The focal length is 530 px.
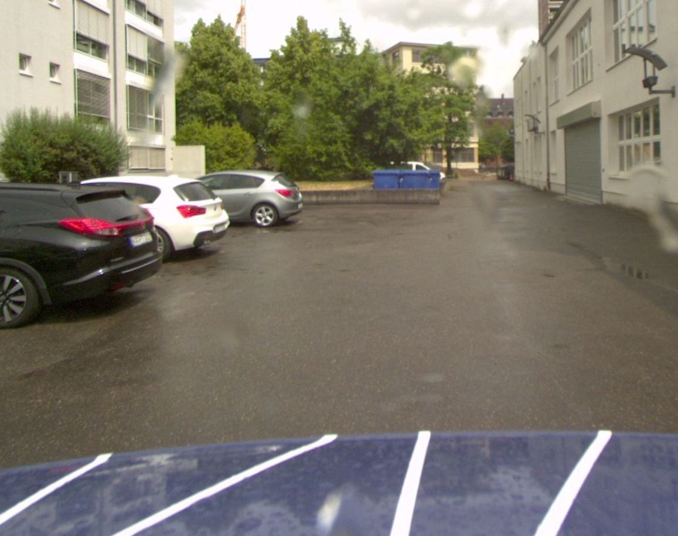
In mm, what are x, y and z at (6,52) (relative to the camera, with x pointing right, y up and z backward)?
(-11360, 7612, -19657)

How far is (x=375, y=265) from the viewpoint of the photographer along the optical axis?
9.10 m

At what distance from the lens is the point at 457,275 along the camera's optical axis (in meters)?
8.35

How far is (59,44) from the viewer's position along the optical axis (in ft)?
73.2

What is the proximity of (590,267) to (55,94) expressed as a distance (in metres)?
21.9

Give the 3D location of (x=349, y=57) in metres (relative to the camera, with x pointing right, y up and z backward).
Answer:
(0.68, 11.58, -28.30)

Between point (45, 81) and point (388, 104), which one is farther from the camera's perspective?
point (388, 104)

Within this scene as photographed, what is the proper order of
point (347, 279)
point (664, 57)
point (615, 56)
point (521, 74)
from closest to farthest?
point (347, 279) < point (664, 57) < point (615, 56) < point (521, 74)

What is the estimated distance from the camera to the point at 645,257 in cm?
878

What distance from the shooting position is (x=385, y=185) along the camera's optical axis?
76.8 ft

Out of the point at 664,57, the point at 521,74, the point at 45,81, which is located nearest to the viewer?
the point at 664,57

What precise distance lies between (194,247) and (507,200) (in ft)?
58.8

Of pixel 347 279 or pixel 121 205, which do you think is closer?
pixel 121 205

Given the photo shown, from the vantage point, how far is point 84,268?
616 centimetres

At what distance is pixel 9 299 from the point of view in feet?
20.3

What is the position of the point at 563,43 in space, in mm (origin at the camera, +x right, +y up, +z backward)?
(10792, 10586, -22718)

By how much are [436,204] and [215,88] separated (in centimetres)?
2861

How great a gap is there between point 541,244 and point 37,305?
8.53 meters

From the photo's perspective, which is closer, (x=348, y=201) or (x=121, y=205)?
(x=121, y=205)

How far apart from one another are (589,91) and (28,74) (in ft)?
69.6

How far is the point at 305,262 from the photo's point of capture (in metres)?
9.81

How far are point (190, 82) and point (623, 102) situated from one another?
32998 mm

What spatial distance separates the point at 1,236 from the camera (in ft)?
19.8
